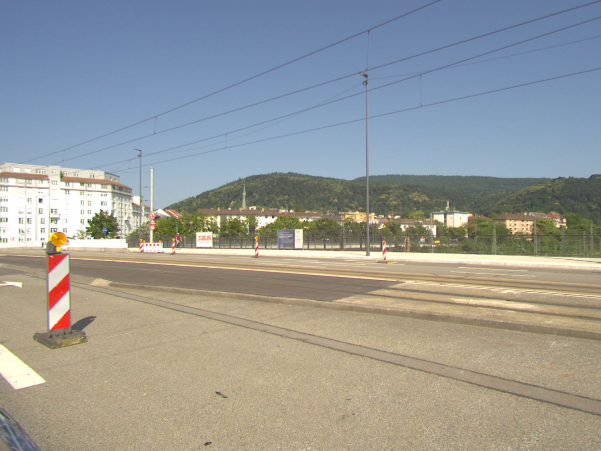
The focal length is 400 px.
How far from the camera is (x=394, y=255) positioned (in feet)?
92.9

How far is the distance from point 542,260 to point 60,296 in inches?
853

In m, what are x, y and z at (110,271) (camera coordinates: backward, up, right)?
(-14.88, -1.63, -6.93)

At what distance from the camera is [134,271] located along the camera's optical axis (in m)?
14.6

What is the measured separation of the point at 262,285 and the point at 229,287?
79 centimetres

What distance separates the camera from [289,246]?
3822 cm

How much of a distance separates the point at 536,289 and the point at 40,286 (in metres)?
13.1

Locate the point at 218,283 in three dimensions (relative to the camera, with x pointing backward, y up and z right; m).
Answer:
(-10.43, -1.46, -2.12)

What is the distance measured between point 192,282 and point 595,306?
8.69m

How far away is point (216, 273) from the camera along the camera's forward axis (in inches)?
523

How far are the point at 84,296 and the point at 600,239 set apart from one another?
81.4ft

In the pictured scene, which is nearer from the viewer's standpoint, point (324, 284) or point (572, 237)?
point (324, 284)

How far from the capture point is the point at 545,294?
7480 mm

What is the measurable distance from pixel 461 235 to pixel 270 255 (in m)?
14.8

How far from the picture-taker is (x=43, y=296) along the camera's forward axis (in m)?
9.90

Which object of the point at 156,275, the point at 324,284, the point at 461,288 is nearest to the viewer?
the point at 461,288

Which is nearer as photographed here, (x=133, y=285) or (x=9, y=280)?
(x=133, y=285)

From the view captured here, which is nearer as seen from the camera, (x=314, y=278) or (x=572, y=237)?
(x=314, y=278)

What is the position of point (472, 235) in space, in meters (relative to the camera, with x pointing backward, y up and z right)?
(-26.20, -0.64, 11.58)

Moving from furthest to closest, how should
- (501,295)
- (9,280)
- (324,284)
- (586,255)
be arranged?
(586,255) → (9,280) → (324,284) → (501,295)

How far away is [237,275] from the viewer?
12516mm

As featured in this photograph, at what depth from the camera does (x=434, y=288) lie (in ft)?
28.4

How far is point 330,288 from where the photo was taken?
9.14 metres
